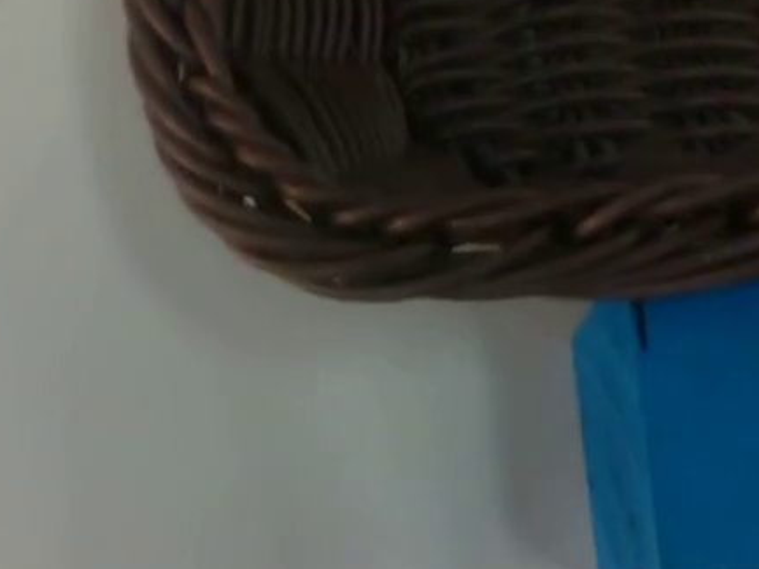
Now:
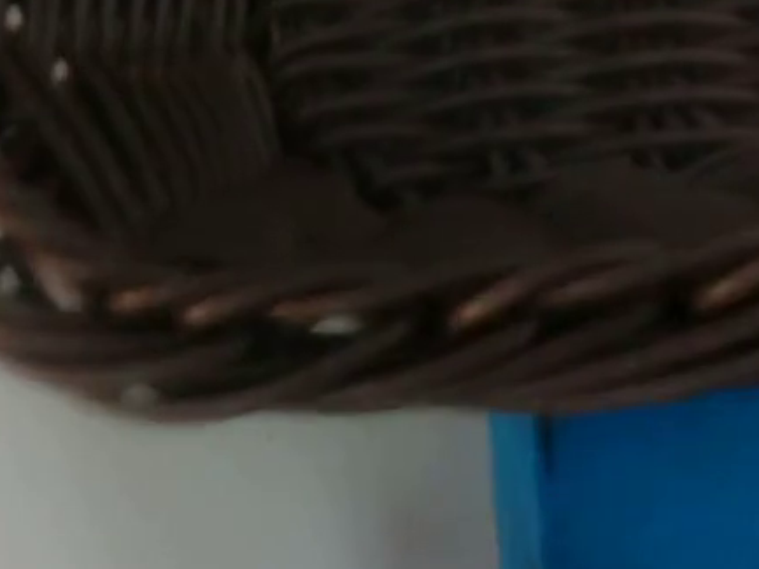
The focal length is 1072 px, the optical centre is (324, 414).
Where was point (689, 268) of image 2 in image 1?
[744, 191]
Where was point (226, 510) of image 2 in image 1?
[360, 426]
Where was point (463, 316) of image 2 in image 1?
[586, 225]
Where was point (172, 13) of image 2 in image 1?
[336, 34]
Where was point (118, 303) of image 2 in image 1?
[337, 218]
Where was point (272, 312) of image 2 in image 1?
[450, 224]
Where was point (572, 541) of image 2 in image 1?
[658, 399]
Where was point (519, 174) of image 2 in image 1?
[597, 157]
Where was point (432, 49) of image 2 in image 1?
[525, 66]
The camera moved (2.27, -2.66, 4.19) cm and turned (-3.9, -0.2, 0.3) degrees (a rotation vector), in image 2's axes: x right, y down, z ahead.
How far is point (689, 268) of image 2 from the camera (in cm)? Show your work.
In image 1: (744, 191)
Lens distortion: small
Corrected for the turn = (744, 191) rotated by (3.9, 0.2, -0.3) degrees = (754, 111)
Shift in y = 111 - 268 = -157 px
Pixels from centre = 111 - 414 = -303 px
Depth = (focal length · move down - pixels from centre · move ahead) / shift = (1072 · (-2.66) - (-303) · 4.19) / (-157) = (-2851.52 - (-1269.57)) / (-157) = -1581.95 / (-157) = 10.1 cm
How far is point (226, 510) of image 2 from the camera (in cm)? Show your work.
In image 1: (360, 426)
Lens distortion: small
Corrected for the turn = (360, 426) rotated by (3.9, 0.2, -0.3) degrees = (364, 353)
Shift in y = 353 - 510 = -157 px
Pixels from centre = 353 - 414 = -61 px
Depth = (focal length · move down - pixels from centre · move ahead) / shift = (1072 · (-2.66) - (-61) · 4.19) / (-157) = (-2851.52 - (-255.59)) / (-157) = -2595.93 / (-157) = 16.5 cm
